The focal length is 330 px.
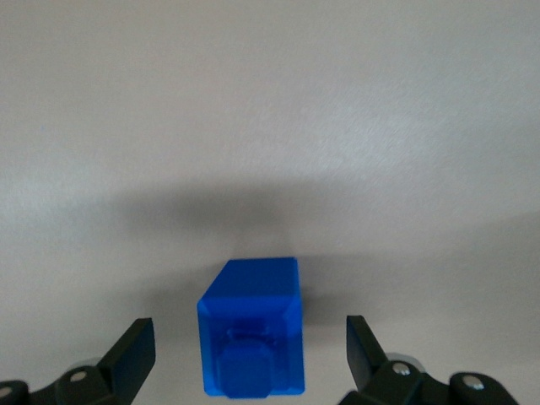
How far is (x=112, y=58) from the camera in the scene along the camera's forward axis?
20.3 cm

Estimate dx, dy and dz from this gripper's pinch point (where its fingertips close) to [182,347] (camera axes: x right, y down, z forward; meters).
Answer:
(-0.051, 0.043, 0.061)

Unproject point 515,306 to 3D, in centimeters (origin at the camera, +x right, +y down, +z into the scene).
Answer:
(15.1, 6.5, 20.2)

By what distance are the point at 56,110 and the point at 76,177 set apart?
45mm

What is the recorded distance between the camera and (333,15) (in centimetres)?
19.4

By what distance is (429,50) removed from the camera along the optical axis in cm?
19.3

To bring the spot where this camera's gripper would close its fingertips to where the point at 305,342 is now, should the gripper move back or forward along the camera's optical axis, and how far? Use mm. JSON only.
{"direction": "forward", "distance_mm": 56}

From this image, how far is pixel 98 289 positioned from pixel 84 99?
0.12 metres

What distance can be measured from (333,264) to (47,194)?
0.19 meters

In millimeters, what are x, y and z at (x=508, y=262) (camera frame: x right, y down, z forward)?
(146, 37, 200)

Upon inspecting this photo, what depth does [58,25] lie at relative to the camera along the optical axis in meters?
0.20

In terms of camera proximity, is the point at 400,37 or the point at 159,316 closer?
the point at 400,37

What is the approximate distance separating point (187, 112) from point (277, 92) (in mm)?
57

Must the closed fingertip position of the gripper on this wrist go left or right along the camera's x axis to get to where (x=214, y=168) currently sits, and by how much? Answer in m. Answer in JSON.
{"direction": "left", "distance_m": 0.027}

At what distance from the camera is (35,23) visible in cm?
20.4

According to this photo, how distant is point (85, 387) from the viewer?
3.56 inches

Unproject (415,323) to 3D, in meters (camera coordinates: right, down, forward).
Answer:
(0.090, 0.077, 0.206)

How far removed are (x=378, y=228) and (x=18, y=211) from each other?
235 mm

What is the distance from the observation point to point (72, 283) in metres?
0.22

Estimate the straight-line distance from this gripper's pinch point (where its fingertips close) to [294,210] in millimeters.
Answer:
73

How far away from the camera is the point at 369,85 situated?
0.20 metres

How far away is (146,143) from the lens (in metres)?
0.21

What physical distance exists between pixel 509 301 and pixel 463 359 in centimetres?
4.7
